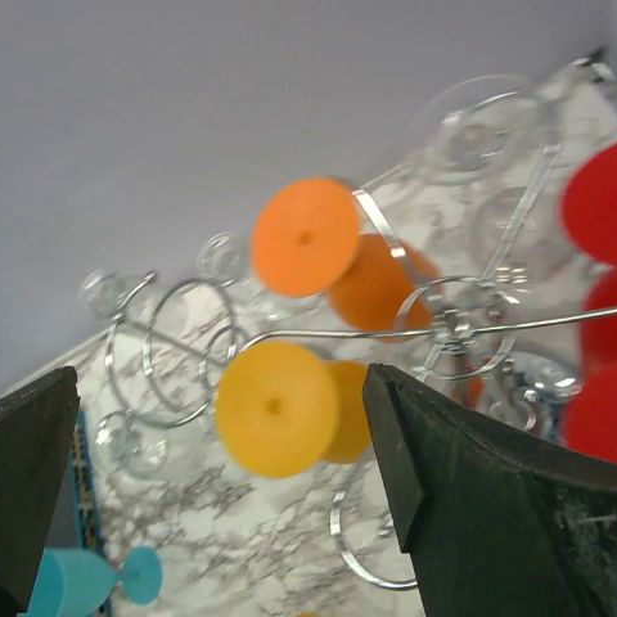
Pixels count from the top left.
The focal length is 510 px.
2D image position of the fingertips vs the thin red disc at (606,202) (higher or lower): lower
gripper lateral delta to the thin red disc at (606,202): right 167 mm
